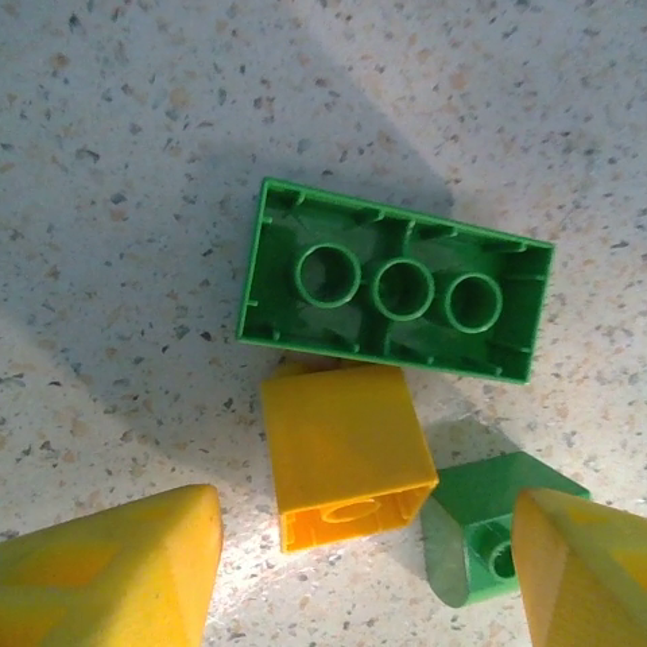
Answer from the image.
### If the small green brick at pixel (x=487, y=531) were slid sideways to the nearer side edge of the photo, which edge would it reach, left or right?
right

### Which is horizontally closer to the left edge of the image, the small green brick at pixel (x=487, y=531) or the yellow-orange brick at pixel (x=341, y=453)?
the yellow-orange brick

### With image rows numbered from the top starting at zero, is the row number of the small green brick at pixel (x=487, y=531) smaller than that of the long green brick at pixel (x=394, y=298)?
no

